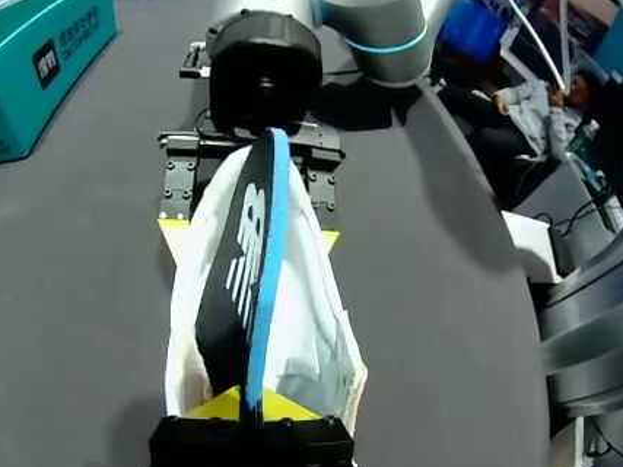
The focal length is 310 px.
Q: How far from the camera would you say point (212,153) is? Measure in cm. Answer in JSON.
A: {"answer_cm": 20.8}
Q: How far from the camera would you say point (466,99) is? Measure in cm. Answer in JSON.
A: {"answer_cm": 141.6}
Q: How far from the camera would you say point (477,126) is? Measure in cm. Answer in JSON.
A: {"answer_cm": 145.8}
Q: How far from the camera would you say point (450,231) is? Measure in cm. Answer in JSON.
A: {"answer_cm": 32.5}
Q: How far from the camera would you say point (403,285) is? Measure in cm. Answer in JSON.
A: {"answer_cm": 27.0}
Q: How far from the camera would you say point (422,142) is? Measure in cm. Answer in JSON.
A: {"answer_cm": 40.5}
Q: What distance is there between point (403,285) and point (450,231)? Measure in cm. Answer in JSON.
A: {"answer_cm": 10.5}
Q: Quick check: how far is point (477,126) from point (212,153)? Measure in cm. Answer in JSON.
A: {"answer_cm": 169.1}
